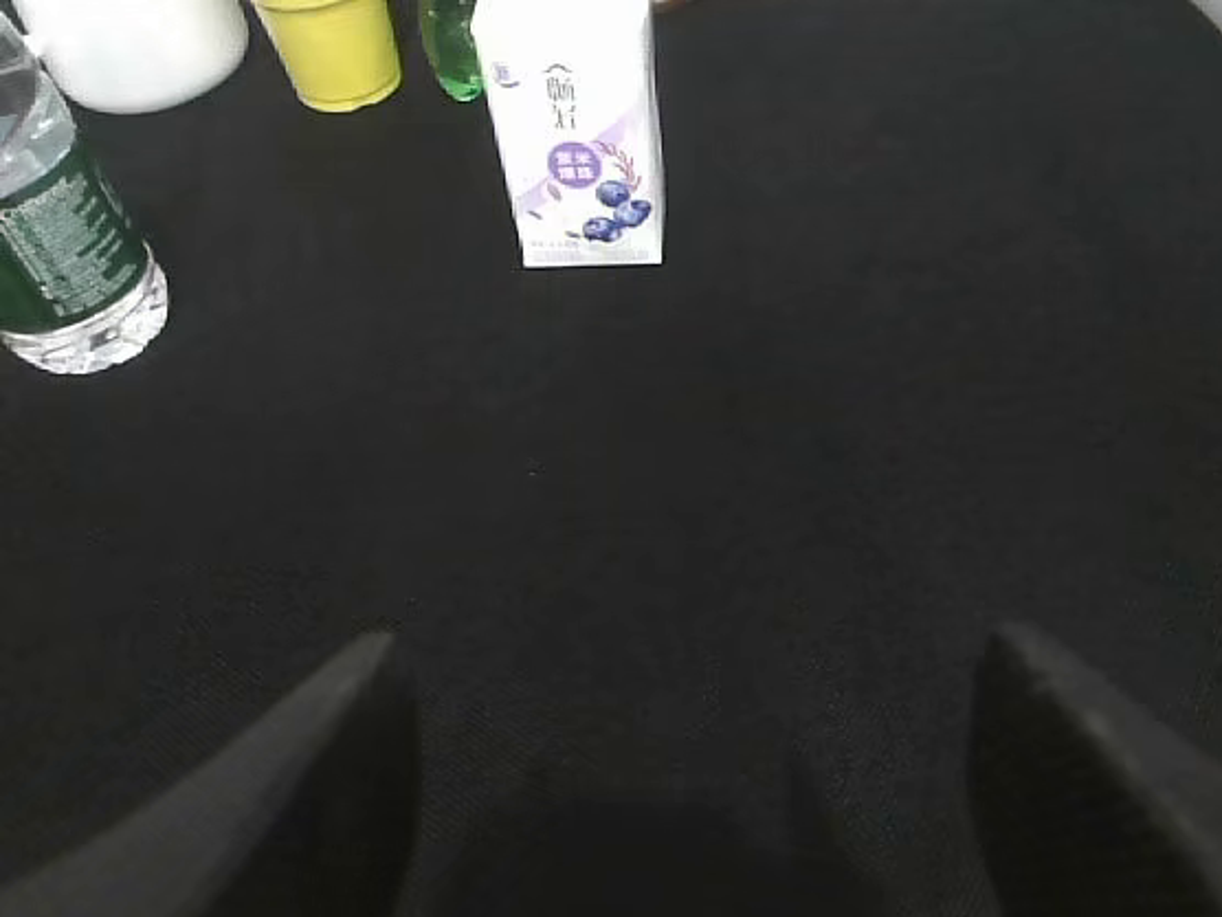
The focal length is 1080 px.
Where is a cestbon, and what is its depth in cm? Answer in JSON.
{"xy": [62, 262], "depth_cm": 34.4}
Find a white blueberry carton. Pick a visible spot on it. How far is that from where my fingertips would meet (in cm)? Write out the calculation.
Where the fingertips would meet: at (697, 714), depth ≈ 12.1 cm
White blueberry carton: at (572, 135), depth ≈ 36.0 cm
Ahead = object depth − fingertip depth = 36.0 − 12.1 = 23.9 cm
Right of the fingertips ≈ -4.4 cm
Down from the fingertips ≈ -14.3 cm
Total distance = √(ahead² + right² + down²) = √(23.9² + (-4.4)² + (-14.3)²) = 28.2 cm
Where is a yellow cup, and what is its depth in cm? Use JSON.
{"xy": [330, 47], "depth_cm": 44.7}
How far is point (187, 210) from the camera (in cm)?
42.7
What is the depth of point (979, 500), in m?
0.329
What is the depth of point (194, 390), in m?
0.370
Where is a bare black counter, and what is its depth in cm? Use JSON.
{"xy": [924, 394], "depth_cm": 35.5}
